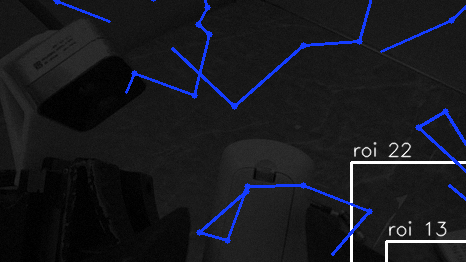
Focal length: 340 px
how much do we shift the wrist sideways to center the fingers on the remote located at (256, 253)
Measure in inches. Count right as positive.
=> 0.2
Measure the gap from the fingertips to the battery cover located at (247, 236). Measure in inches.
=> 0.4
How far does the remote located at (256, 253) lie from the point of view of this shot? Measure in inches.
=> 5.8
